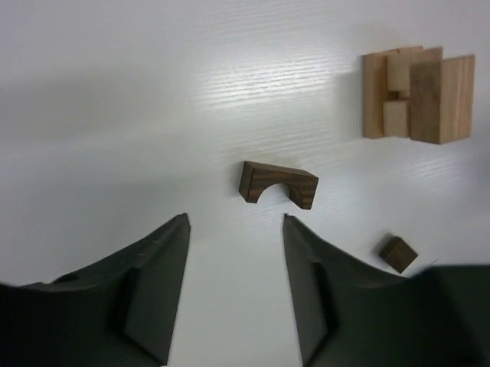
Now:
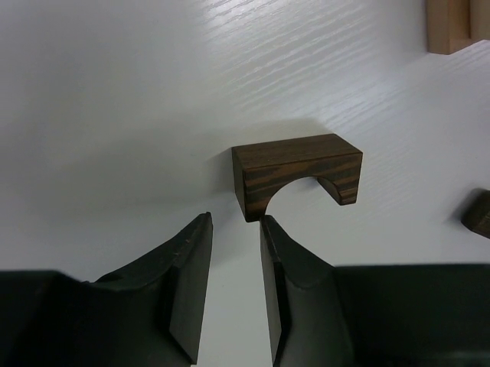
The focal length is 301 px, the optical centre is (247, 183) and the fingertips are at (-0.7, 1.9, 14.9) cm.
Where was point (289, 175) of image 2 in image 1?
[277, 178]
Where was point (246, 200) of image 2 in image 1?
[250, 187]
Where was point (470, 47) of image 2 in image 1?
[386, 138]
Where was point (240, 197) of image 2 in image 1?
[244, 187]
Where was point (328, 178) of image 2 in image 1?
[297, 188]
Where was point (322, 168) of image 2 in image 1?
[295, 180]
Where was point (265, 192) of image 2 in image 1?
[261, 185]
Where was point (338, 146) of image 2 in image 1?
[305, 173]
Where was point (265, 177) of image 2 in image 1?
[263, 176]
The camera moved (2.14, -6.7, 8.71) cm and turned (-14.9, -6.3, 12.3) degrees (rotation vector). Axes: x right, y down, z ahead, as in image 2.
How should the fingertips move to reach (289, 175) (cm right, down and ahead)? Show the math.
In image 1: (277, 178)
Lens distortion: small
With the camera's turn undone = (277, 178) rotated by (14.9, 6.3, -12.3) degrees = (302, 87)
Disparity in y = 87 - 175 = -88 px
Pixels from centre = 87 - 183 = -96 px
Depth = (focal length * move down - pixels from centre * move ahead) / disparity = (301 * (-6.7) - (-96) * 8.71) / (-88) = (-2016.7 - (-836.16)) / (-88) = -1180.54 / (-88) = 13.4 cm
Right of the camera = (x - centre x) * depth / focal length = (289 - 247) * 13.4 / 301 = 1.9 cm
Down from the camera = (y - centre y) * depth / focal length = (175 - 183) * 13.4 / 301 = -0.4 cm
From the fingertips = (right, down, depth) - fingertips = (1.9, -0.4, 13.4) - (-0.7, 1.9, 14.9) = (2.6, -2.3, -1.5) cm
Would closing now pinch that exact spot? no
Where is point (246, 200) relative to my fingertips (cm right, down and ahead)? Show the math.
In image 1: (250, 187)
Lens distortion: small
With the camera's turn undone = (250, 187) rotated by (14.9, 6.3, -12.3) degrees = (276, 103)
Disparity in y = 103 - 200 = -97 px
Pixels from centre = 103 - 183 = -80 px
Depth = (focal length * move down - pixels from centre * move ahead) / disparity = (301 * (-6.7) - (-80) * 8.71) / (-97) = (-2016.7 - (-696.8)) / (-97) = -1319.9 / (-97) = 13.6 cm
Right of the camera = (x - centre x) * depth / focal length = (246 - 247) * 13.6 / 301 = 0.0 cm
Down from the camera = (y - centre y) * depth / focal length = (200 - 183) * 13.6 / 301 = 0.8 cm
From the fingertips = (right, down, depth) - fingertips = (0.0, 0.8, 13.6) - (-0.7, 1.9, 14.9) = (0.7, -1.1, -1.3) cm
Would closing now pinch that exact spot? maybe
